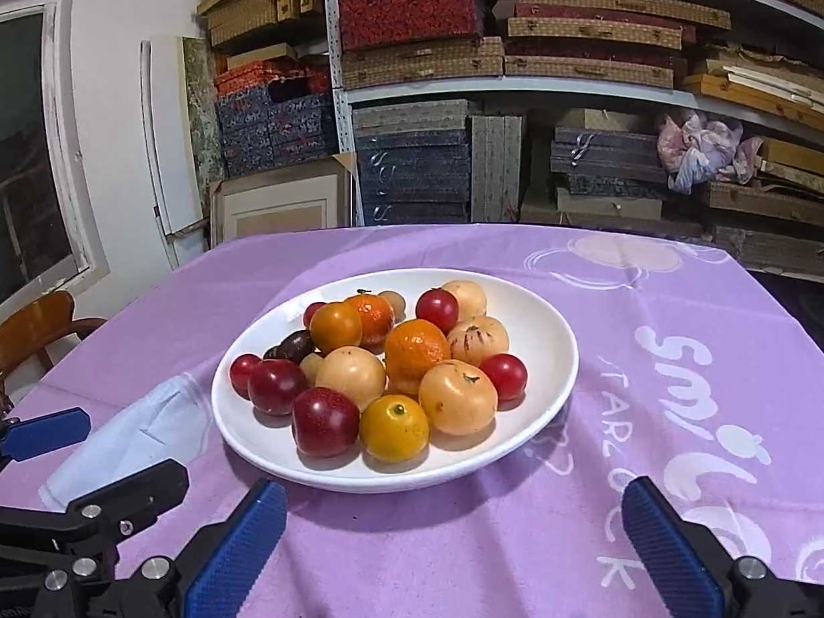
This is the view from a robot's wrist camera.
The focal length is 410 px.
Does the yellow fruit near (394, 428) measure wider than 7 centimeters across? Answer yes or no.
No.
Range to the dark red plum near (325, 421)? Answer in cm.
21.2
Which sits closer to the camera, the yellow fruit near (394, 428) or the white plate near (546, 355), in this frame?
yellow fruit
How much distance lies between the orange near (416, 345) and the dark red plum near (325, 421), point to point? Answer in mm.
75
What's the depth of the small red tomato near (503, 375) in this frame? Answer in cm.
25.0
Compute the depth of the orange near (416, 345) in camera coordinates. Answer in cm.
25.4
